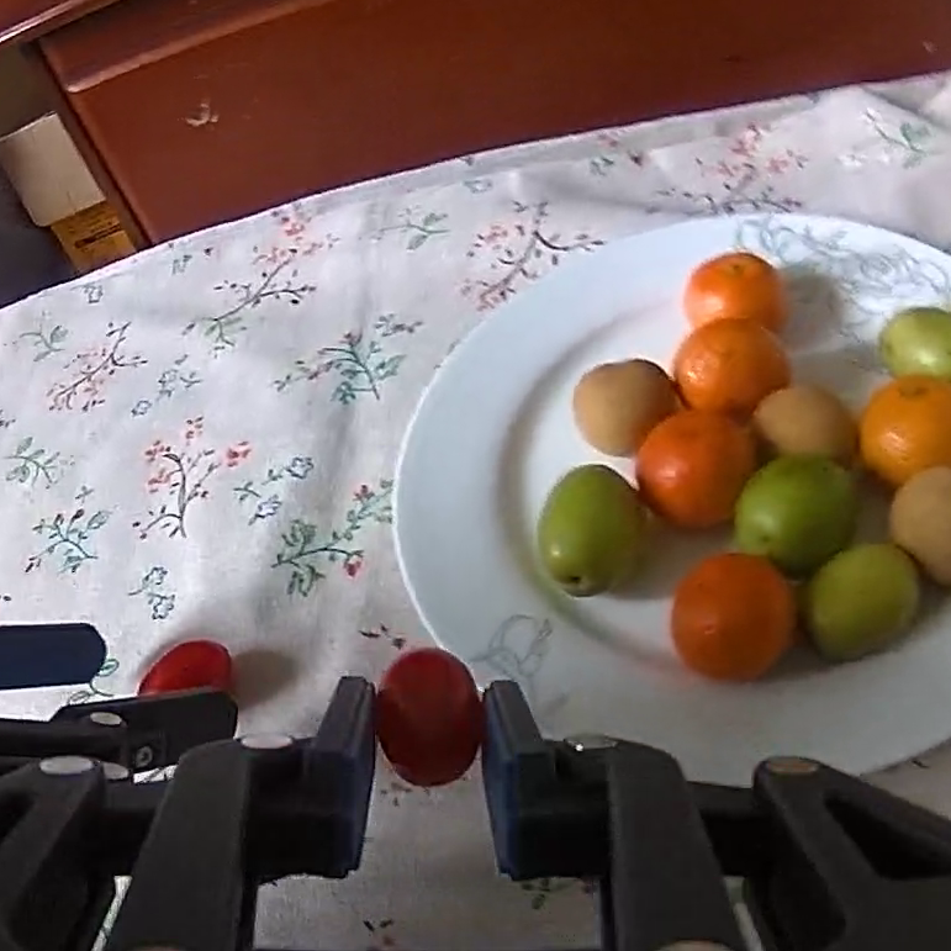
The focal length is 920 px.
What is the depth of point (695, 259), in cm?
29.8
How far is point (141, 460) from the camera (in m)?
0.345
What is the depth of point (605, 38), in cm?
33.2
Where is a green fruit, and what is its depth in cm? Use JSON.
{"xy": [802, 505], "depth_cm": 20.2}
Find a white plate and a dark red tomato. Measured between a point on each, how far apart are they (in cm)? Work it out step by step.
White plate: pixel (494, 438), depth ≈ 27.6 cm
Dark red tomato: pixel (432, 711), depth ≈ 13.4 cm
Offset across the image ≈ 5.2 cm
Depth offset = 27.6 - 13.4 = 14.2 cm
Straight-line distance = sqrt(offset across the image^2 + depth offset^2) = sqrt(5.2^2 + 14.2^2) = 15.1 cm
